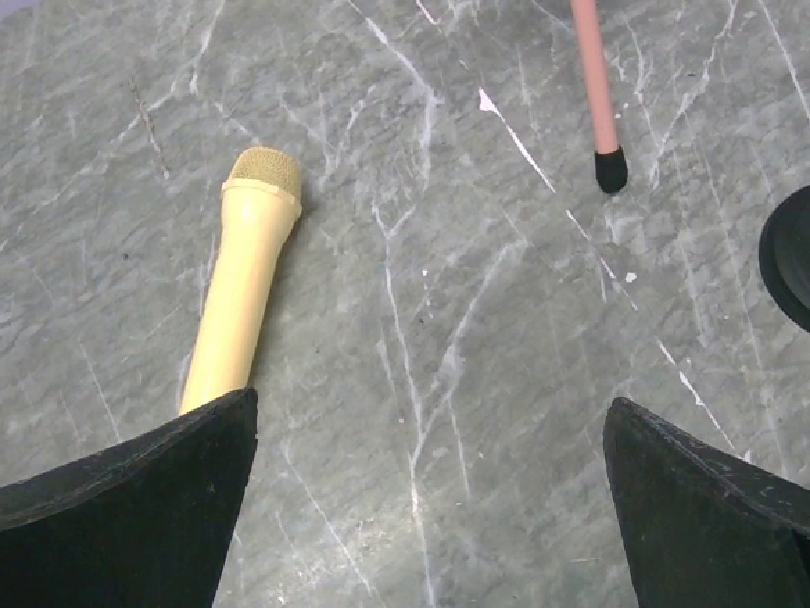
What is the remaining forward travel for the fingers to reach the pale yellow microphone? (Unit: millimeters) about 164 mm
